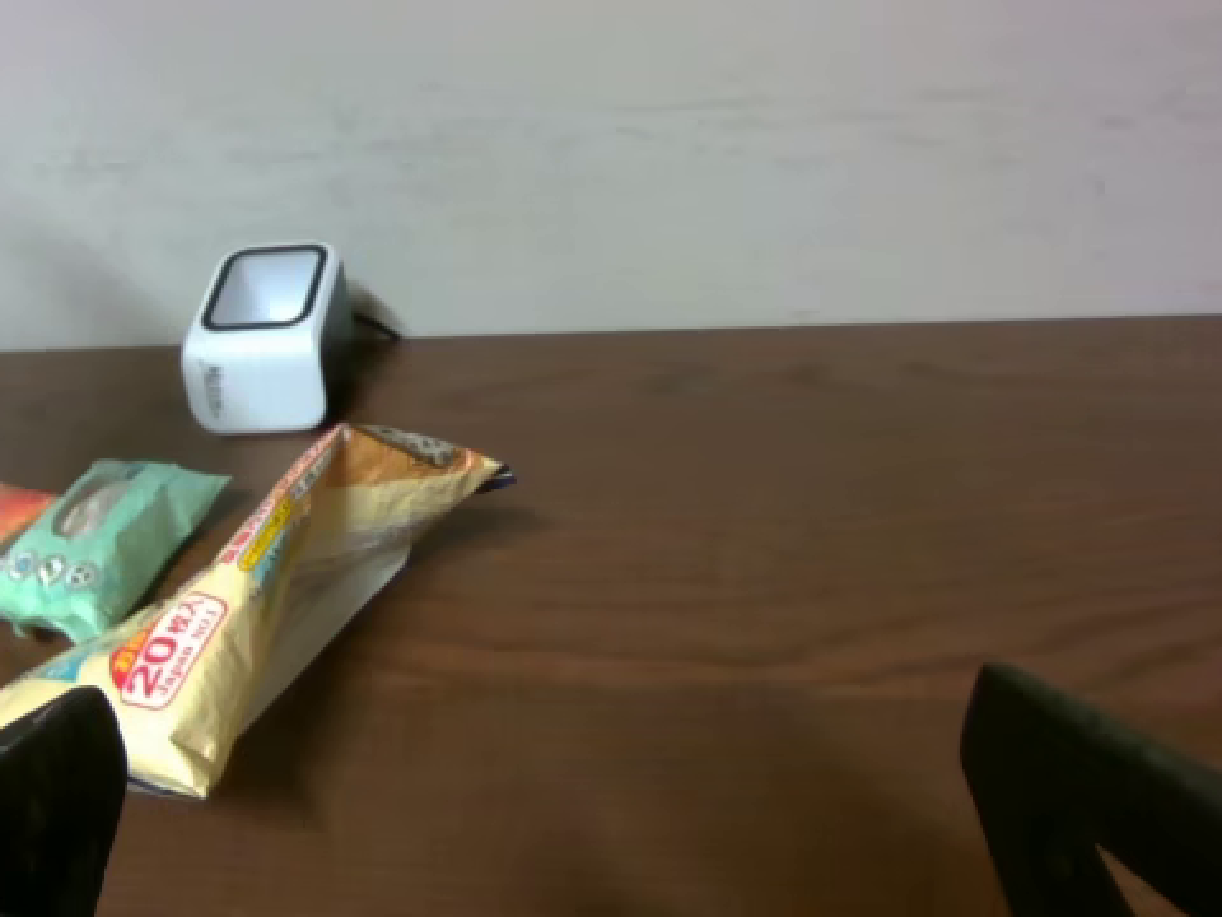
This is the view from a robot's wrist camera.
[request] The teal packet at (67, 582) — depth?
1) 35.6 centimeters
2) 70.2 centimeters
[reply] 1
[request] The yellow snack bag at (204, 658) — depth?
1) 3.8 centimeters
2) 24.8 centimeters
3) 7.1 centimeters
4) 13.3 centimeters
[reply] 2
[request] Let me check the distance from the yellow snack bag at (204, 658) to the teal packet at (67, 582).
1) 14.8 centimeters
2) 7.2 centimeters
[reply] 1
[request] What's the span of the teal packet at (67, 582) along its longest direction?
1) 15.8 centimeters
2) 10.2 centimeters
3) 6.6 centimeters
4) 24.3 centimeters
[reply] 2
